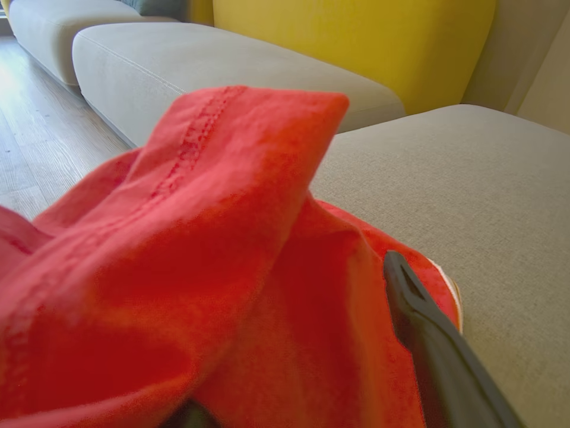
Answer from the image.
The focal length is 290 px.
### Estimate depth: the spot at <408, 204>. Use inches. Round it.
12

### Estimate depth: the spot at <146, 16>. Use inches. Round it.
52

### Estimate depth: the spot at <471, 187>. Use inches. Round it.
13

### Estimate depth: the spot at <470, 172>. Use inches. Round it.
14

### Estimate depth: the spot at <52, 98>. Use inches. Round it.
59

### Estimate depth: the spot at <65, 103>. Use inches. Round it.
57

